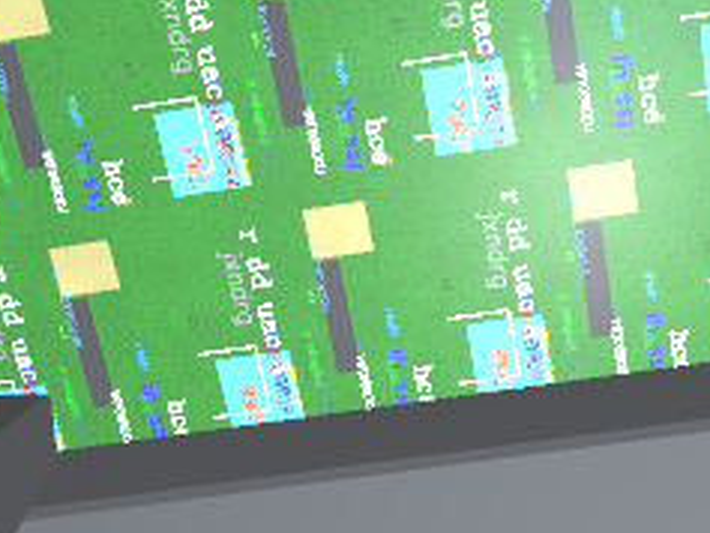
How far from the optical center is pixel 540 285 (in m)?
0.921

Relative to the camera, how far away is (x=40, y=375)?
1.030 meters

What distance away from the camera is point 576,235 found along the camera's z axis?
2.942 feet

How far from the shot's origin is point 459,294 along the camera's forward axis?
93.6 centimetres

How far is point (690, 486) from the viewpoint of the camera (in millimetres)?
211

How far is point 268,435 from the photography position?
0.802 feet

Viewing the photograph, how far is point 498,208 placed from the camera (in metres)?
0.898

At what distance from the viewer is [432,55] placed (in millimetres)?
854

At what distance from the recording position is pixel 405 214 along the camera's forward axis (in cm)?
91.3
